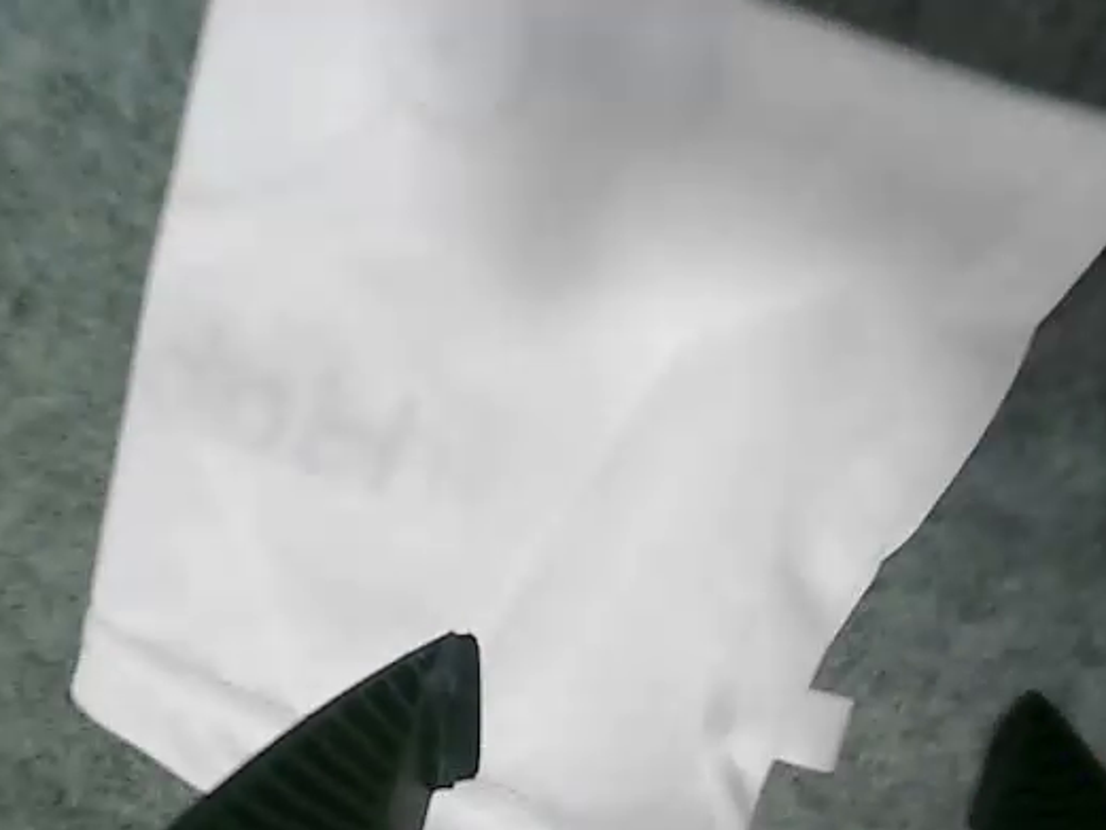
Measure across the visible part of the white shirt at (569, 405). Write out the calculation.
Actual size ≈ 15.4 cm
Opposite edges: (167, 197), (878, 565)
Apparent size = sqrt((878 - 167)^2 + (565 - 197)^2) = 801 px
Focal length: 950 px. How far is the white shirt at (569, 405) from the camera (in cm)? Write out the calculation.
Distance from the camera = focal length * actual size / apparent size = 950 * 15.4 / 801 = 18.3 cm
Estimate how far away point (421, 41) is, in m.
0.168
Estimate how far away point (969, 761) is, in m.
0.200
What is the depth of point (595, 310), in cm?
17.9
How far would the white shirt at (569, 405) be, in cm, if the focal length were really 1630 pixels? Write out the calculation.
Distance from the camera = focal length * actual size / apparent size = 1630 * 15.4 / 801 = 31.3 cm
